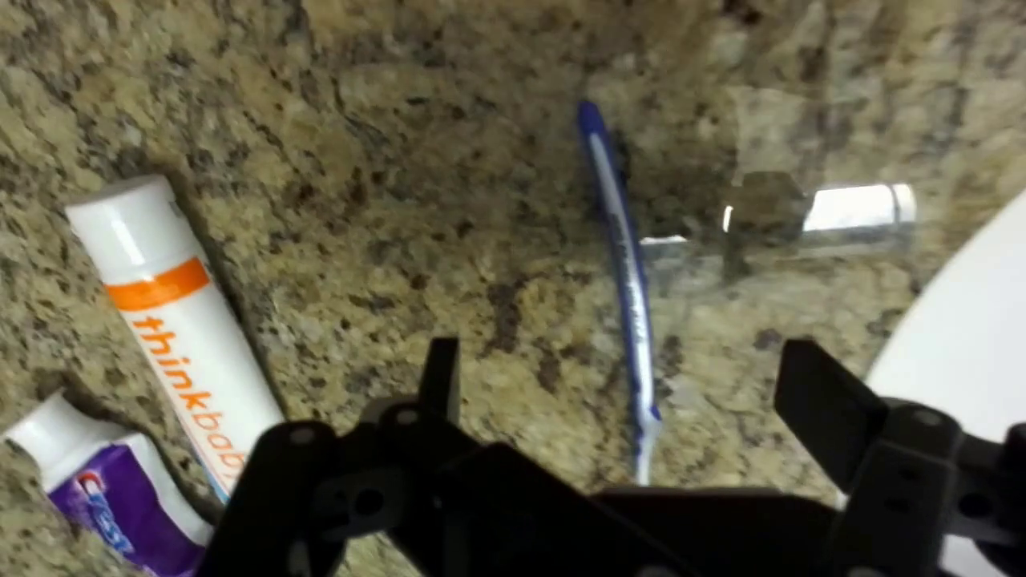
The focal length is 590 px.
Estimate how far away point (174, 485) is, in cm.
28.6
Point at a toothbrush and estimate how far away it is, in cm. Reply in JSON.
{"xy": [625, 247], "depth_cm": 19.2}
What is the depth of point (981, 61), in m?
0.16
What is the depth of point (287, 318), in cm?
24.1
